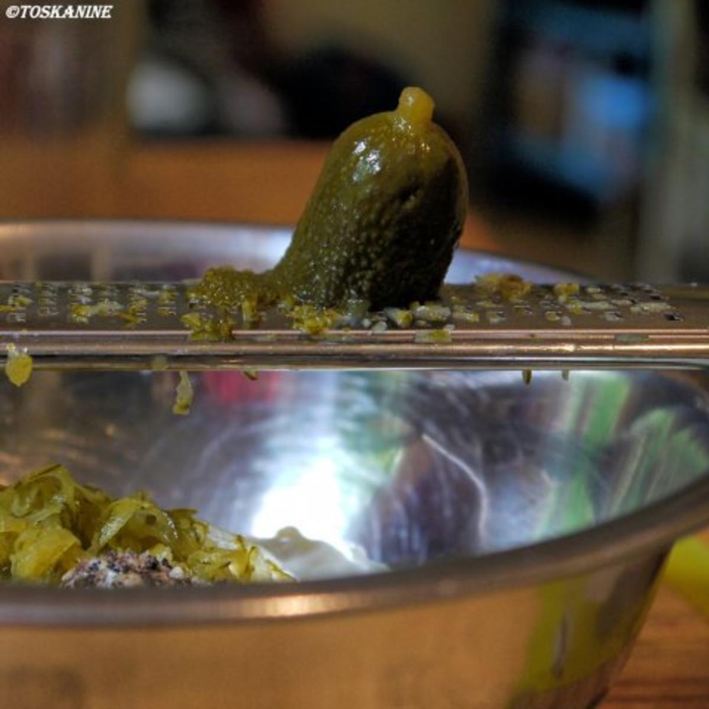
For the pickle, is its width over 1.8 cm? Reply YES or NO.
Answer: YES
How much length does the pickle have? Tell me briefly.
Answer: Roughly 4.6 cm.
